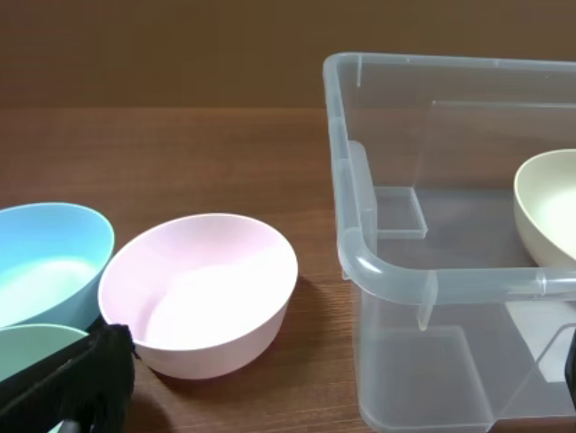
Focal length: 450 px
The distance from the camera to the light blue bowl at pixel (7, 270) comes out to 327 millimeters.
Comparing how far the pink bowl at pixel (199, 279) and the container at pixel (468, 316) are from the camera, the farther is the pink bowl.
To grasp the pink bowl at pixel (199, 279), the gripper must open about 113 millimeters.
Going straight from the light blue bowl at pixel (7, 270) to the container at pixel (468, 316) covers 332 millimeters.
